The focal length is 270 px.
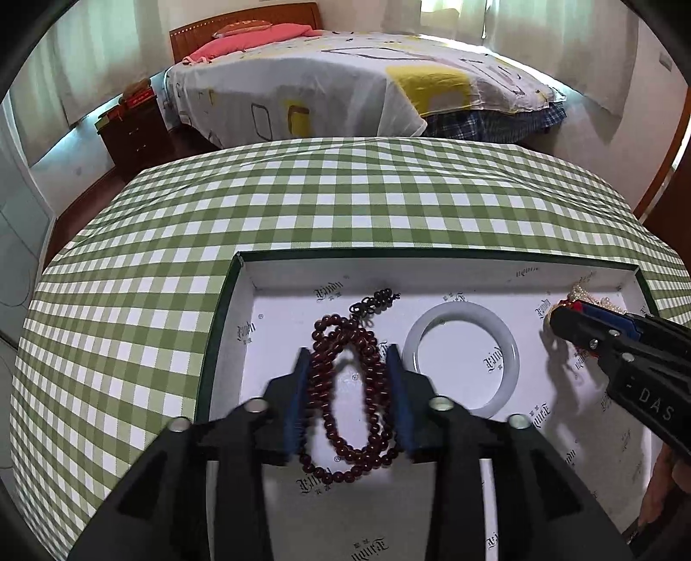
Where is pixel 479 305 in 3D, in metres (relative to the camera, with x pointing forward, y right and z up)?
(0.142, 0.076, -0.010)

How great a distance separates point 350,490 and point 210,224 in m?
0.217

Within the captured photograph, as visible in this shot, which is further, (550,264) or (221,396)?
(550,264)

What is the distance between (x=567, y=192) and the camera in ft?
0.879

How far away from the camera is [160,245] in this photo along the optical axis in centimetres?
19.0

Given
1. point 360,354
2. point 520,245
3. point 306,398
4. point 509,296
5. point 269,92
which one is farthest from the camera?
point 269,92

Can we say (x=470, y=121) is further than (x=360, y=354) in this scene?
Yes

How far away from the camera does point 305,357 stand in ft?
0.360

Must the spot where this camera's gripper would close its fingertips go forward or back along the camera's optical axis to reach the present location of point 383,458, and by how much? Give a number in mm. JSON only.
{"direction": "back", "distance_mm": 27}

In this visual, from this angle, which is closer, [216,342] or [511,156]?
[216,342]

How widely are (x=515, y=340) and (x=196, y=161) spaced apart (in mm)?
432

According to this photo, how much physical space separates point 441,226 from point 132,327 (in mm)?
250

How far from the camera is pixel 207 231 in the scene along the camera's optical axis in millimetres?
195

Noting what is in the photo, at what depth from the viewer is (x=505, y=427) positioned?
0.063m

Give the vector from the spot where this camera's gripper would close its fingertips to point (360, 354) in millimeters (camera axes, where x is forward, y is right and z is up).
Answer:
(3, 6, 1)

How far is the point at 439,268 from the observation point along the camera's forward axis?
14.2cm

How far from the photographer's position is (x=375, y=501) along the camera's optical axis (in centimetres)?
9.7

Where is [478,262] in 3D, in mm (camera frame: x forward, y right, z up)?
(138, 74, 15)

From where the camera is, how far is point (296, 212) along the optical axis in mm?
202

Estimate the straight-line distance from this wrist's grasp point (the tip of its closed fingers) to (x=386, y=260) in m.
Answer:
0.054

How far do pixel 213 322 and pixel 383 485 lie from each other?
11.4 cm

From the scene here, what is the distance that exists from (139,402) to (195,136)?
2.008 meters

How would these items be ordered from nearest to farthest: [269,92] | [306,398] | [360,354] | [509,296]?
[306,398]
[360,354]
[509,296]
[269,92]

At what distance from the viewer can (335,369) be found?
13.4 cm

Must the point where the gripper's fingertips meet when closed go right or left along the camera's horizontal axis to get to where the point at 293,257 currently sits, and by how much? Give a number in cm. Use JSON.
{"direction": "left", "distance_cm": 2.9}

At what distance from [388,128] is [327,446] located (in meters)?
0.384

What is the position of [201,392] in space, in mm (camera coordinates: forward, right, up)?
(96, -64, -45)
